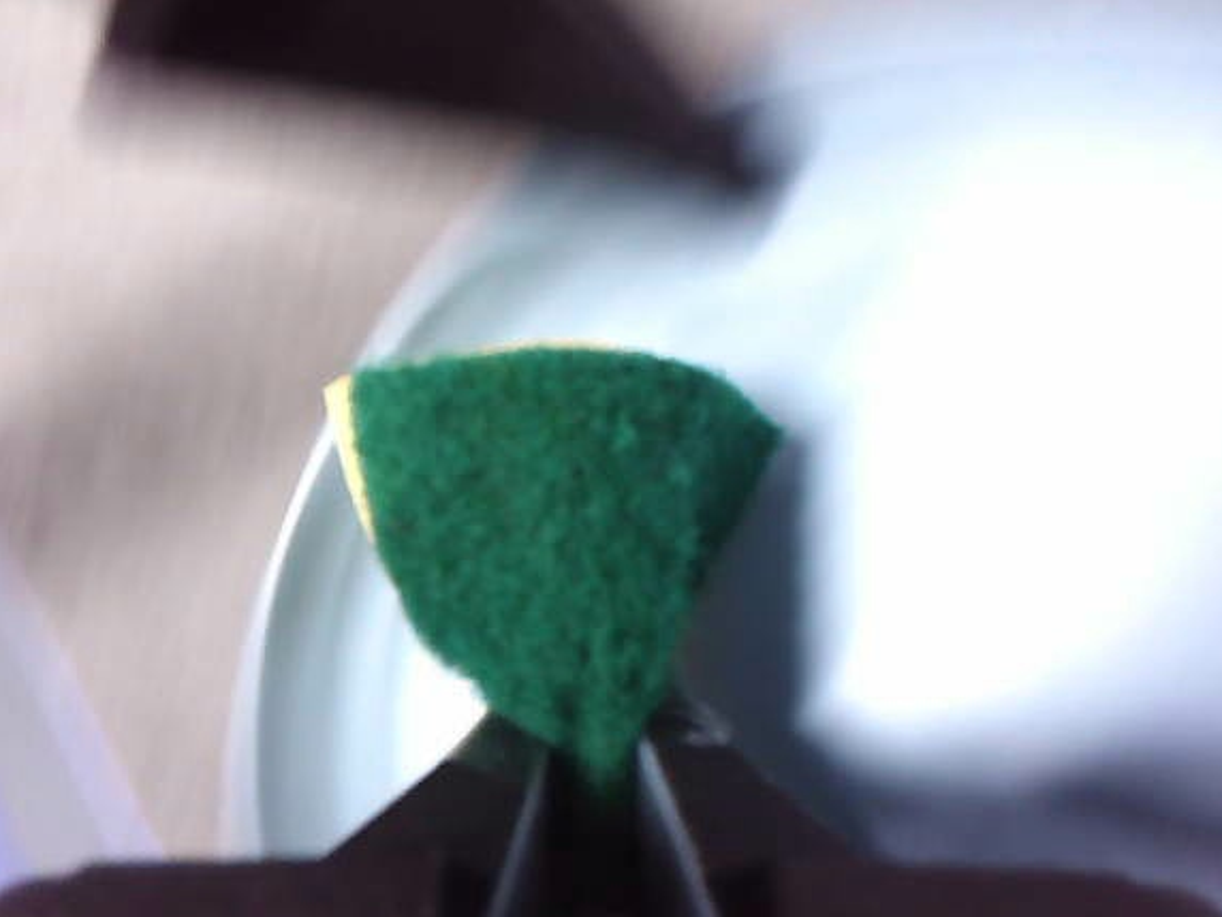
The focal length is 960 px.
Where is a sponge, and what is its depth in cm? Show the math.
Location: (552, 496)
Opposite edges: (337, 442), (693, 598)
Span in pixels = √((693 − 337)² + (598 − 442)²) = 389 px
True span ≈ 4.8 cm
Depth = focal length × true span ÷ span in pixels = 960 × 4.8 ÷ 389 = 11.8 cm
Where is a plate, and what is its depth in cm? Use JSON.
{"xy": [973, 635], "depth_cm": 15.3}
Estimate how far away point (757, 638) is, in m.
0.17
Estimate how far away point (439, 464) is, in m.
0.12
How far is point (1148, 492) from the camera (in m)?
0.14
